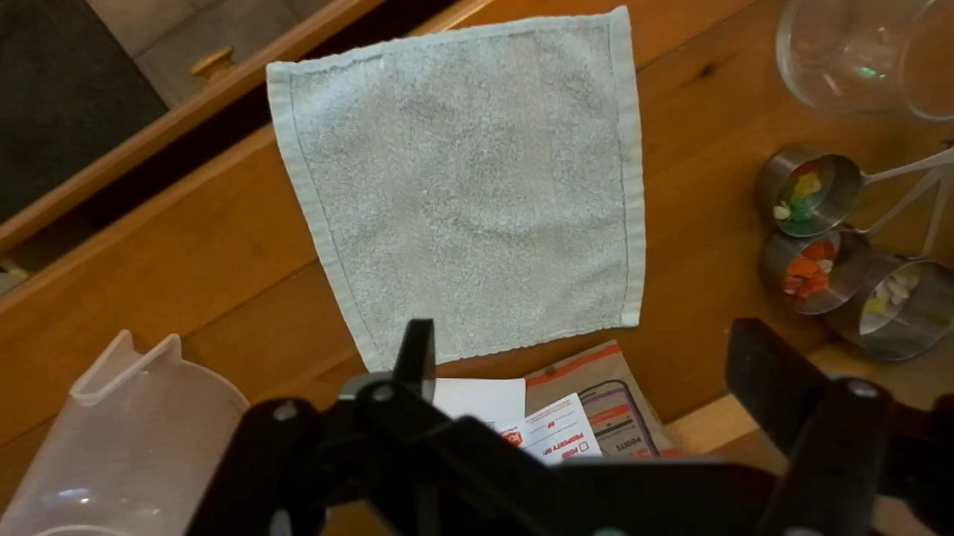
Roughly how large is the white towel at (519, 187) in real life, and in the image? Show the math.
Actual span ≈ 23.3 cm
Endpoints: (304, 214), (642, 172)
Apparent span = √((642 − 304)² + (214 − 172)²) = 341 px
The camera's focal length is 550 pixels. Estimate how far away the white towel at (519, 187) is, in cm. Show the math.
Depth = focal length × actual span / apparent span = 550 × 23.3 / 341 = 37.6 cm
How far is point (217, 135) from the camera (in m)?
0.451
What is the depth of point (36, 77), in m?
1.083
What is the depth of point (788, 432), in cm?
12.9
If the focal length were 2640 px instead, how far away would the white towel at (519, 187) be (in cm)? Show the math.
Depth = focal length × actual span / apparent span = 2640 × 23.3 / 341 = 180.4 cm
